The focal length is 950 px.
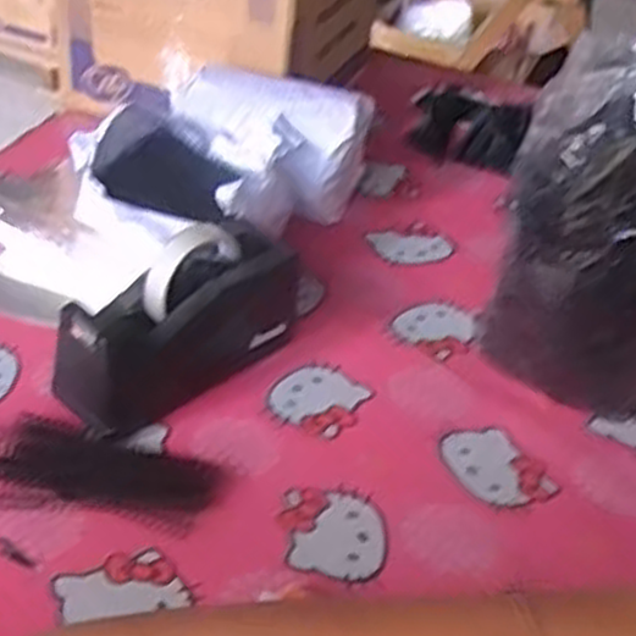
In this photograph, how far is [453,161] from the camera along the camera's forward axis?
1.17 m

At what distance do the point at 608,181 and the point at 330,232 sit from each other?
14.82 inches

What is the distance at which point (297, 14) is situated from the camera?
1.03m

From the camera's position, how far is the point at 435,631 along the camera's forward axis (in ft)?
1.03

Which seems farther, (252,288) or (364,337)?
(364,337)

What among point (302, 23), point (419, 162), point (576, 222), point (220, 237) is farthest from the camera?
point (419, 162)

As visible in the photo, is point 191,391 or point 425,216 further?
point 425,216

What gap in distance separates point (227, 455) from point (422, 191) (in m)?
0.50

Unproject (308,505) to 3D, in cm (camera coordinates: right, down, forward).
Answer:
(-0.7, 13.5, 68.0)

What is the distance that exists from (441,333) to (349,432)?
173 millimetres

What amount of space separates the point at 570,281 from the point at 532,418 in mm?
137

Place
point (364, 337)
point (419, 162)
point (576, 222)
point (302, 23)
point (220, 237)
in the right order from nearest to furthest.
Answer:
point (576, 222)
point (220, 237)
point (364, 337)
point (302, 23)
point (419, 162)

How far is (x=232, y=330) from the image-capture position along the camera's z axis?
74.5cm

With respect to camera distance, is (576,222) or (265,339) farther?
(265,339)

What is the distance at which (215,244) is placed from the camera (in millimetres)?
768

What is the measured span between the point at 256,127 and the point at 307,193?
0.08m

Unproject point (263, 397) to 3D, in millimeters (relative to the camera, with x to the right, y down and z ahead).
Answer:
(-45, 65, 769)

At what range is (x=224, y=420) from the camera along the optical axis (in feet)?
2.42

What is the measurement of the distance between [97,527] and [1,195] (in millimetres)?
556

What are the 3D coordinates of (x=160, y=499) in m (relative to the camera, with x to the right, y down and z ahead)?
(-0.111, 0.129, 0.660)

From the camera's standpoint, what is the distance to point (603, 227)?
2.225 feet

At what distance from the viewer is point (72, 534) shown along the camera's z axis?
62.7 cm

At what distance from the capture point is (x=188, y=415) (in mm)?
738
